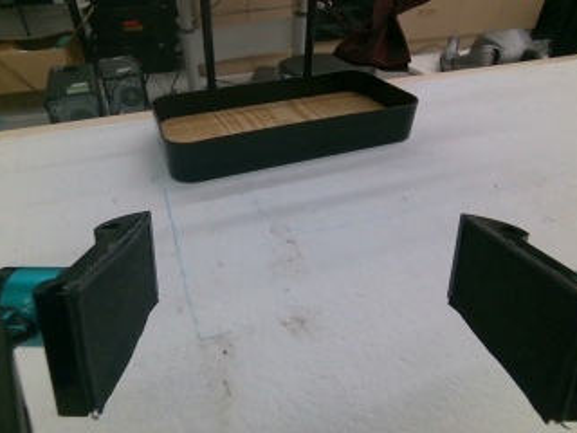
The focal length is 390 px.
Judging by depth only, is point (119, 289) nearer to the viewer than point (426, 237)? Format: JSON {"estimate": true}
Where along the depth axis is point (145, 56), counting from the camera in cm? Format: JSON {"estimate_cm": 251.3}
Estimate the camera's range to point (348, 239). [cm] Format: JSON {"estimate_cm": 22.4}
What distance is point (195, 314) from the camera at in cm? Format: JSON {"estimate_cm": 17.9}
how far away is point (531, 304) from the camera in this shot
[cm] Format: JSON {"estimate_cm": 7.5}
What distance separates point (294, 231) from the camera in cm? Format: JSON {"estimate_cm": 22.9}
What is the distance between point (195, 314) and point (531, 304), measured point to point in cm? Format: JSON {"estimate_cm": 14.0}
